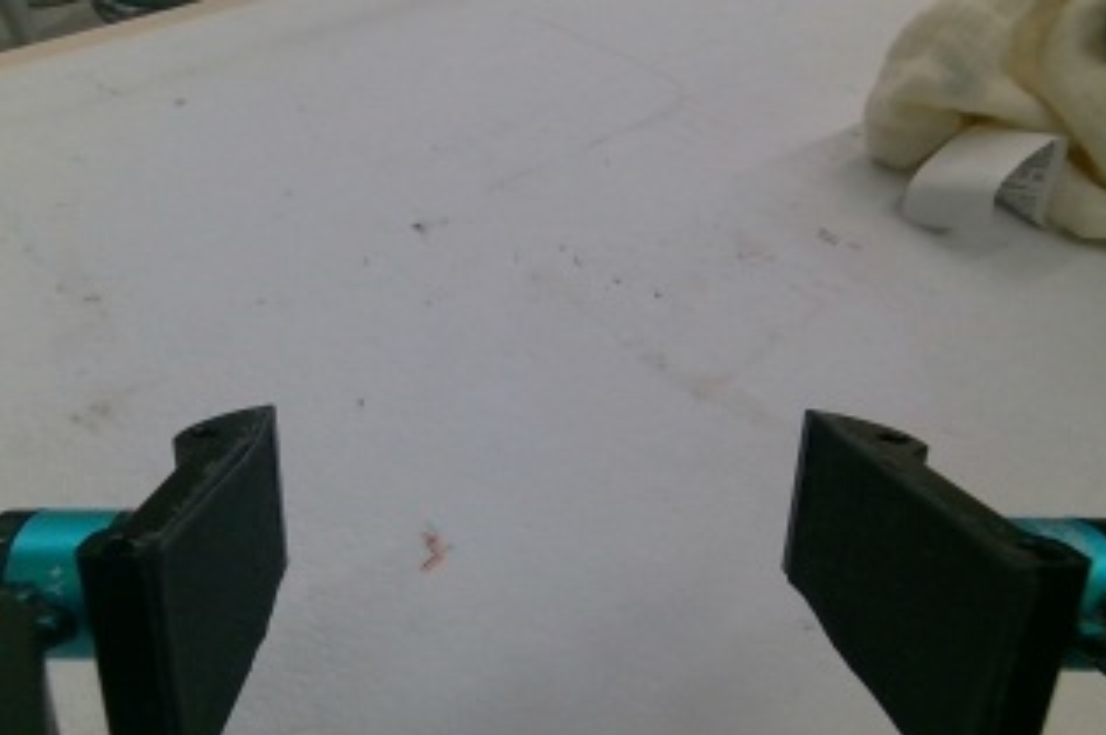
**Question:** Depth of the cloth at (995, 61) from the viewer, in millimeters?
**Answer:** 268 millimeters

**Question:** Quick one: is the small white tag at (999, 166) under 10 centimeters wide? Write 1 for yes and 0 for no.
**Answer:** 1

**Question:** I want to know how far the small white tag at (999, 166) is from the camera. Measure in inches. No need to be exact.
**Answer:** 11 inches

